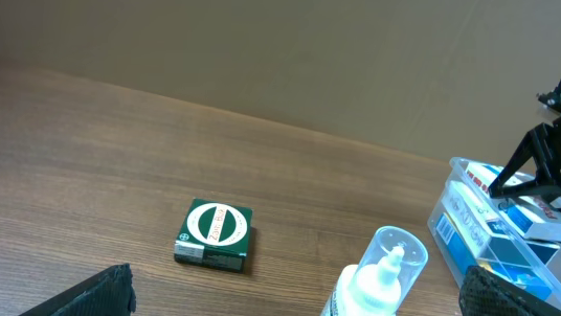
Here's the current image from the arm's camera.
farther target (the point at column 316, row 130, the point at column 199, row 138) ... the point at column 316, row 130
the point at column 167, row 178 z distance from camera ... 40.8 centimetres
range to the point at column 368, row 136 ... 63.1 centimetres
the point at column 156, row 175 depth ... 40.9 centimetres
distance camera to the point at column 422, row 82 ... 57.4 centimetres
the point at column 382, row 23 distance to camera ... 52.9 centimetres
